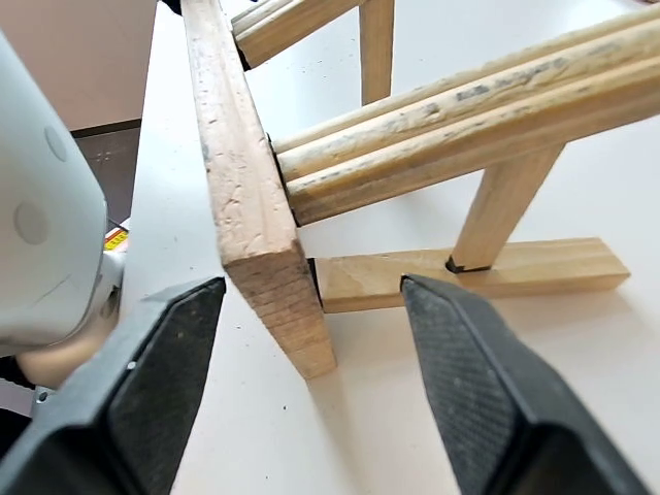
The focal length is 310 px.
closer: point (416, 168) or point (150, 131):
Point (416, 168)
point (275, 18) to point (150, 131) straight line:
25 cm
lens-to-point (19, 358) distance:
20 cm
camera-to-point (154, 365) distance:
6 cm
depth of point (275, 18):
17 cm
point (563, 81) observed depth:
8 cm
camera range to point (302, 283):
8 cm
3D distance between point (302, 283) and point (154, 365):
4 cm
